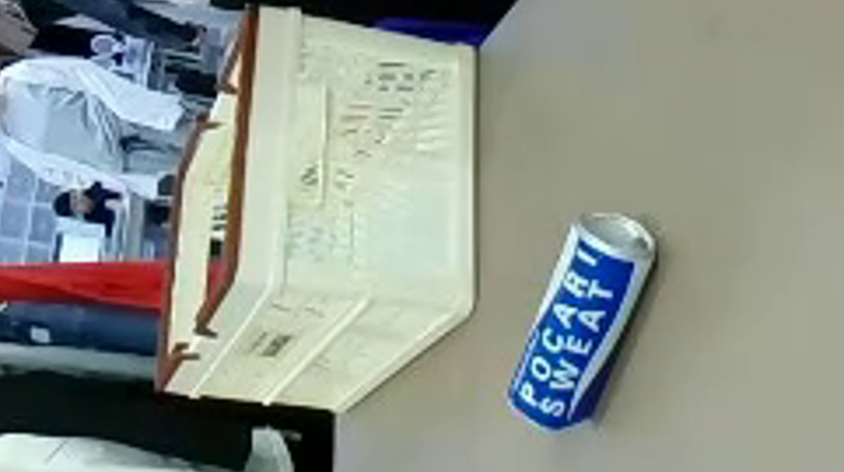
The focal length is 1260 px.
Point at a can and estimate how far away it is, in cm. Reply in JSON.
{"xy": [604, 263], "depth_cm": 73.5}
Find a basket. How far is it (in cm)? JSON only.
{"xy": [323, 204], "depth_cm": 99.8}
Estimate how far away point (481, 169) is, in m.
1.06
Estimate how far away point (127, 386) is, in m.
2.27
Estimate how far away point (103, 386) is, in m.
2.25
